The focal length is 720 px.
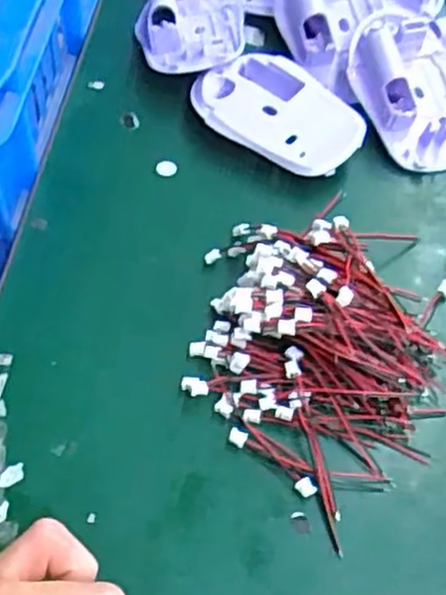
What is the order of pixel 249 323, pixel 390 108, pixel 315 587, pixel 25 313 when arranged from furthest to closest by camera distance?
pixel 390 108
pixel 25 313
pixel 249 323
pixel 315 587

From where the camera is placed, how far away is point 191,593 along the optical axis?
25.7 centimetres

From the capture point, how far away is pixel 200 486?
285mm

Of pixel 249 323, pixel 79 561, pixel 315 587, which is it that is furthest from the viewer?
pixel 249 323

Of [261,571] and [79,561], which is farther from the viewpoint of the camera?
[261,571]

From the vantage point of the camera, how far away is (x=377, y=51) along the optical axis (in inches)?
16.26

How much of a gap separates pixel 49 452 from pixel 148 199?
14.8 cm

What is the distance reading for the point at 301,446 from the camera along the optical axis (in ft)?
0.98

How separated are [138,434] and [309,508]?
0.255 ft

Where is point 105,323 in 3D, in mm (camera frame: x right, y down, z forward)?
(-54, 13, 336)

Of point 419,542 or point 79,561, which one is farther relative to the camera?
point 419,542

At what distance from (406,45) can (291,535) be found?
0.28 meters

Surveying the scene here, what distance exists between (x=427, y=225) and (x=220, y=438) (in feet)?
0.53

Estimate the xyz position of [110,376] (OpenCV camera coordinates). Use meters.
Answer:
(-0.049, 0.035, 0.318)

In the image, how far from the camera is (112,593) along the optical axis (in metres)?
0.22

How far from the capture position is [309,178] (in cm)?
38.1

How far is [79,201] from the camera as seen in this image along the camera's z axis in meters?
0.38

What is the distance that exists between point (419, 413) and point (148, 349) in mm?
123

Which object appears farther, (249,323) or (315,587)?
(249,323)

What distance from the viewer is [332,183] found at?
1.244 feet

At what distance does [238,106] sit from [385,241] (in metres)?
0.11

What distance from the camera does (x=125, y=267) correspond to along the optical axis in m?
0.36

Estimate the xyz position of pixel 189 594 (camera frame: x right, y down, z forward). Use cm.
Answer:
(-1.3, 11.0, 25.7)
